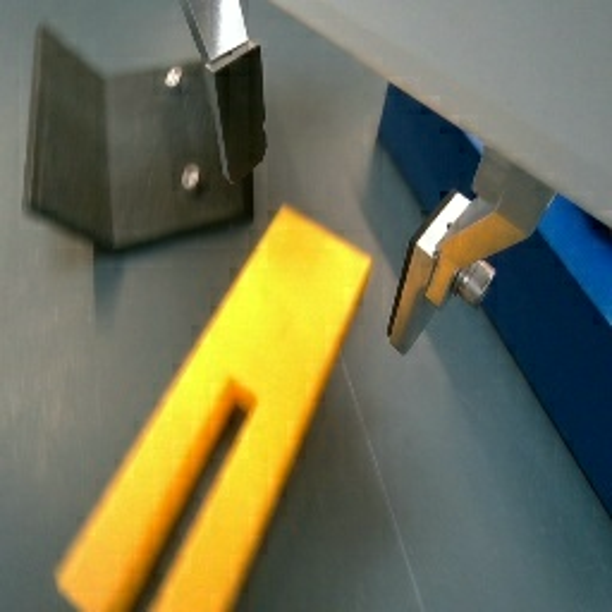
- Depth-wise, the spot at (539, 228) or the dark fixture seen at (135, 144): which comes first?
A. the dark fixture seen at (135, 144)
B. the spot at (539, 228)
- B. the spot at (539, 228)
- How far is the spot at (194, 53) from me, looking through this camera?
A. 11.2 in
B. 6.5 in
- A. 11.2 in
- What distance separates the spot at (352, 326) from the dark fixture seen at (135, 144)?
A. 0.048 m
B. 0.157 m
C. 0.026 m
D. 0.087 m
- B. 0.157 m
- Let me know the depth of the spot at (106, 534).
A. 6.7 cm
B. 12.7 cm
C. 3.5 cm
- B. 12.7 cm
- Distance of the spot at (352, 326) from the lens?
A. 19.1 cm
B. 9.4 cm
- A. 19.1 cm
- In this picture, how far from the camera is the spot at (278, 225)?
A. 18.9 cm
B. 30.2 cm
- A. 18.9 cm
